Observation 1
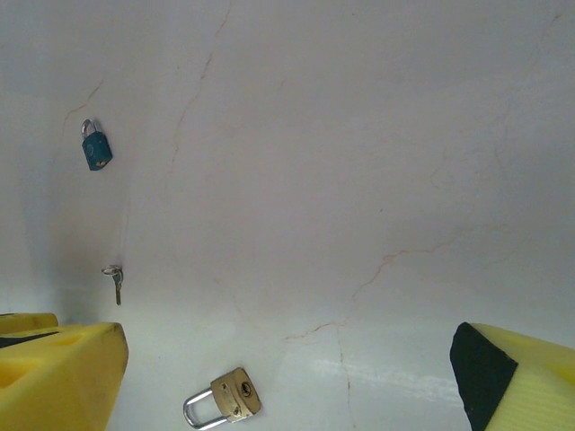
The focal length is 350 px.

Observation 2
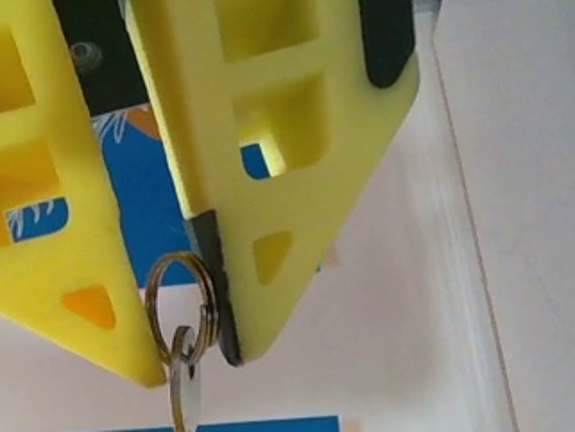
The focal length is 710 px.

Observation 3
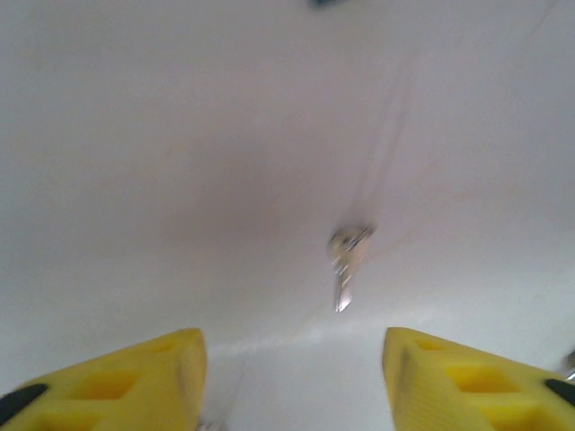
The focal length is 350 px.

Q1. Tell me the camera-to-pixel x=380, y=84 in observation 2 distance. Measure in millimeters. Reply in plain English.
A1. It's 80 millimetres away.

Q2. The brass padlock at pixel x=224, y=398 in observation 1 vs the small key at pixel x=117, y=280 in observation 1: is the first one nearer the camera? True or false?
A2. true

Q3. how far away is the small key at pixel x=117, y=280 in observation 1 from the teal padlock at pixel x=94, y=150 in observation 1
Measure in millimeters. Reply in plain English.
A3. I'd say 112 millimetres.

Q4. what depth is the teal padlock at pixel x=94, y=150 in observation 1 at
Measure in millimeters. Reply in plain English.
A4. 291 millimetres, roughly.

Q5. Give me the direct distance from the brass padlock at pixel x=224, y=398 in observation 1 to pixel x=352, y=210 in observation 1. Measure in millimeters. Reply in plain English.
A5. Roughly 151 millimetres.

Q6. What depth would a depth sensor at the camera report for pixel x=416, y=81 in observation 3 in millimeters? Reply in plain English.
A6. Somewhere near 140 millimetres.

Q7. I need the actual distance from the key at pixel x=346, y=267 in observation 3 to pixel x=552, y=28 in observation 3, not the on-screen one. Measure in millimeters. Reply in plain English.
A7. I'd say 132 millimetres.

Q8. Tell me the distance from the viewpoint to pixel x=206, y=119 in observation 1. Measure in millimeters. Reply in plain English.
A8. Close to 233 millimetres.

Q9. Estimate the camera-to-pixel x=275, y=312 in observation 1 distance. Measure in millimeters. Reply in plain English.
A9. Looks like 216 millimetres.

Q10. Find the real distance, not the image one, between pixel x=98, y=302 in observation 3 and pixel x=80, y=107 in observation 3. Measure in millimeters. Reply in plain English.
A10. Somewhere around 71 millimetres.

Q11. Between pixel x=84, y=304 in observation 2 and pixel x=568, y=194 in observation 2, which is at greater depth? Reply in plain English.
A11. The farther one is pixel x=568, y=194 in observation 2.

